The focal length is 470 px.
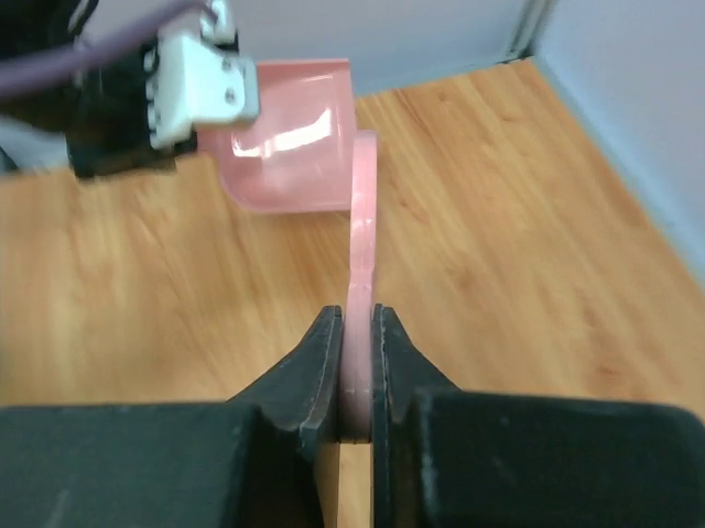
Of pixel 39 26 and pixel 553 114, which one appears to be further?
pixel 553 114

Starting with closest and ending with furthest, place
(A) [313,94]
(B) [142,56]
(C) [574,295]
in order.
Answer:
(B) [142,56], (A) [313,94], (C) [574,295]

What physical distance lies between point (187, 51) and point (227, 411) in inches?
11.36

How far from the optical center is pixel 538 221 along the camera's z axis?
531 mm

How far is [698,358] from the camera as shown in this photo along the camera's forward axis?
18.06 inches

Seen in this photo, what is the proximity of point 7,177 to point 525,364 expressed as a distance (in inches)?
24.40

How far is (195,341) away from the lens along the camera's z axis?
0.461 metres

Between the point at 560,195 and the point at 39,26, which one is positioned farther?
the point at 560,195

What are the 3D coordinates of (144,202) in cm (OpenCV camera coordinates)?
(-23.6, -7.0, 53.6)

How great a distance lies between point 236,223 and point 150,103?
0.229 meters

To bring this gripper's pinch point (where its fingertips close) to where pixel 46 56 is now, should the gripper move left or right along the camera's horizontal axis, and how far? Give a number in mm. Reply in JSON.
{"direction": "left", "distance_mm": 160}

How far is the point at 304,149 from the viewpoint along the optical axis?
0.418m

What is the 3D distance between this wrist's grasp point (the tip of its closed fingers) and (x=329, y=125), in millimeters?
302

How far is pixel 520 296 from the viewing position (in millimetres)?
488

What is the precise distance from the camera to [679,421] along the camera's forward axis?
0.109 feet

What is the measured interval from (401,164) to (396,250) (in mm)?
120

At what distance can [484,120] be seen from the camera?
0.603 m

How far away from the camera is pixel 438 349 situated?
460mm

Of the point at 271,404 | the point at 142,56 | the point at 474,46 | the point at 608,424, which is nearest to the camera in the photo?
the point at 608,424

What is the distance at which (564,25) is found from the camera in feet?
2.041

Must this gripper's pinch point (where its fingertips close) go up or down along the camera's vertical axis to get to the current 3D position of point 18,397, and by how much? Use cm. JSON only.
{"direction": "down", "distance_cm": 10.6}

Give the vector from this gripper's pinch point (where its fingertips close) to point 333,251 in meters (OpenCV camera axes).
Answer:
(-0.015, -0.031, 0.360)

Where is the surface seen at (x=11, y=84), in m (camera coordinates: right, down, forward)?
(-0.176, -0.093, 0.241)

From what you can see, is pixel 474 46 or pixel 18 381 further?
pixel 474 46

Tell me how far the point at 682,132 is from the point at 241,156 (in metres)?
0.465

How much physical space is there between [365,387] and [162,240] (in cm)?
46.1

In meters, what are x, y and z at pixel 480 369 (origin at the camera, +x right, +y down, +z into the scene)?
(0.123, 0.100, 0.451)
